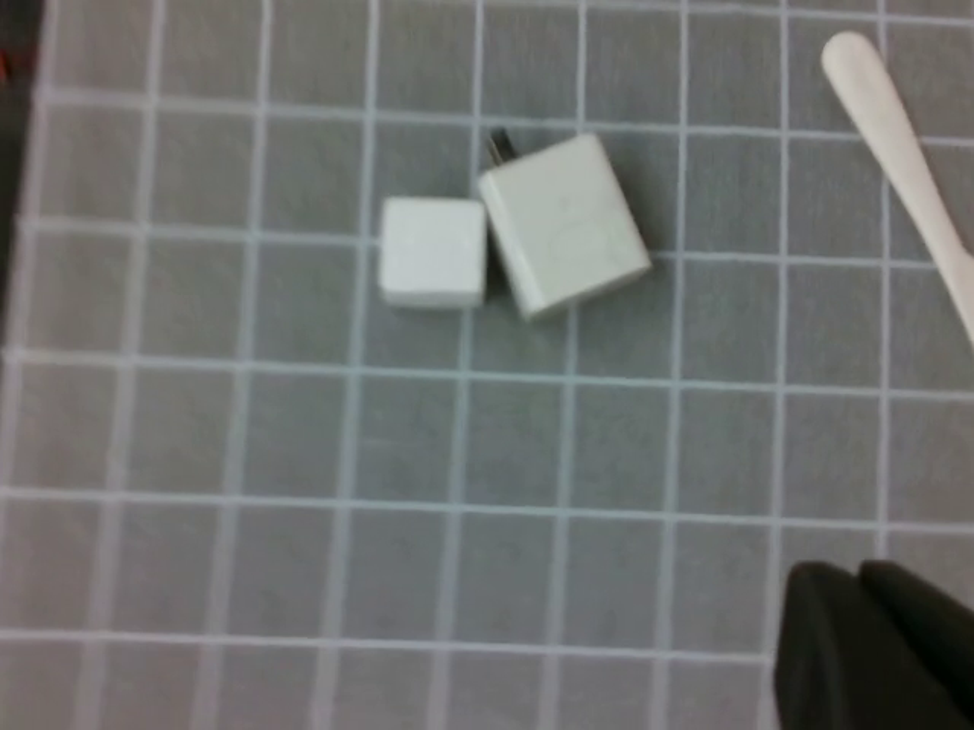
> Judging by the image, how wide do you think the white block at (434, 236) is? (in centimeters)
3.5 centimeters, roughly.
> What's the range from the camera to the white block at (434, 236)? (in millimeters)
Roughly 313 millimeters from the viewpoint.
